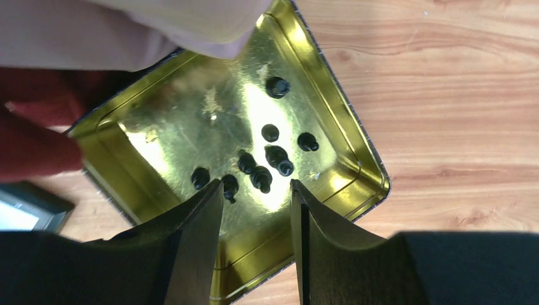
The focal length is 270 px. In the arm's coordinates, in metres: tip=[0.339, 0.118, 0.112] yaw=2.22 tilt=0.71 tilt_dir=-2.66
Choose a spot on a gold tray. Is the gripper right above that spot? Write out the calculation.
Gold tray: at (178, 124)
Where the gripper would land: (245, 156)
Gap right in the image ≈ -0.054 m
Gap up in the image ≈ 0.028 m
Image right, in the arm's axes = (cos(yaw), sin(yaw)) = (cos(2.22), sin(2.22)) = (-0.605, 0.797)
Image up, in the arm's axes = (-sin(yaw), cos(yaw)) = (-0.797, -0.605)
Move = gap right · image right + gap up · image up = -0.054 · (-0.605, 0.797) + 0.028 · (-0.797, -0.605) = (0.010, -0.060) m
New position = tip + move = (0.339, 0.118) + (0.010, -0.060) = (0.349, 0.058) m
Length of the move = √(0.010² + (-0.060)²) = 0.061 m
Lined up (within 0.02 m)? 0.061 ≥ 0.02, so no
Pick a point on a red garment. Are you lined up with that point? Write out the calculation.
Red garment: at (51, 95)
Where the gripper would land: (245, 156)
Gap right in the image ≈ -0.125 m
Gap up in the image ≈ 0.049 m
Image right, in the arm's axes = (cos(yaw), sin(yaw)) = (cos(2.22), sin(2.22)) = (-0.605, 0.797)
Image up, in the arm's axes = (-sin(yaw), cos(yaw)) = (-0.797, -0.605)
Move = gap right · image right + gap up · image up = -0.125 · (-0.605, 0.797) + 0.049 · (-0.797, -0.605) = (0.037, -0.129) m
New position = tip + move = (0.339, 0.118) + (0.037, -0.129) = (0.376, -0.011) m
Length of the move = √(0.037² + (-0.129)²) = 0.134 m
Lined up (within 0.02 m)? 0.134 ≥ 0.02, so no
